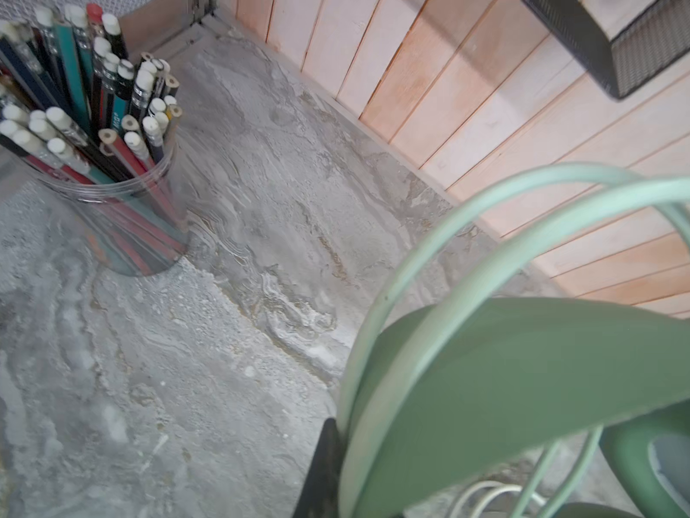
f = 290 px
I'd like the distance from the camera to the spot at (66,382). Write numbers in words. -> nine inches
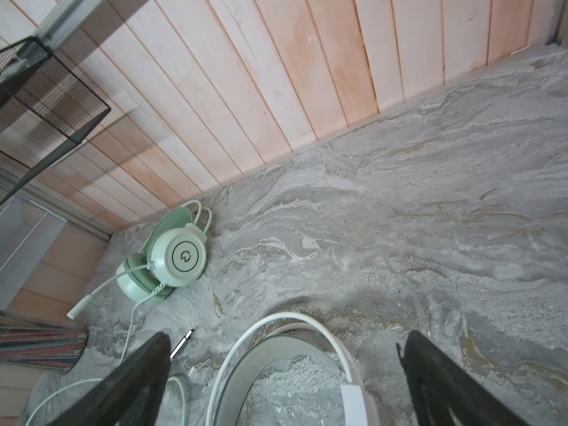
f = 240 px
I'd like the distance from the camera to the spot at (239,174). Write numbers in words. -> twenty-five inches
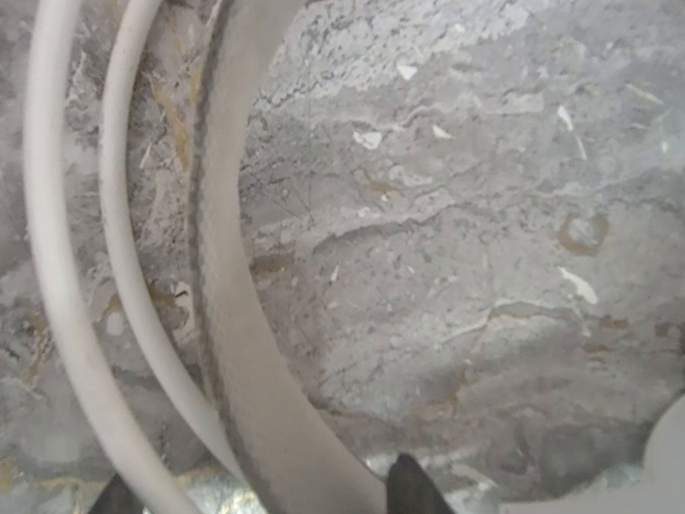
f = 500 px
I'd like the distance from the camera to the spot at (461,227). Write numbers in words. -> five inches
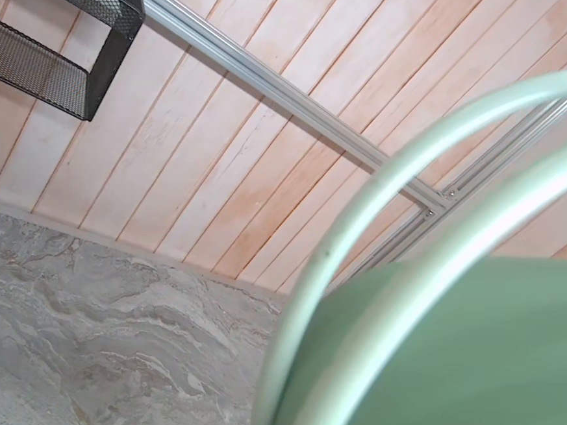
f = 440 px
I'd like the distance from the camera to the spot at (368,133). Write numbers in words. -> thirty-two inches
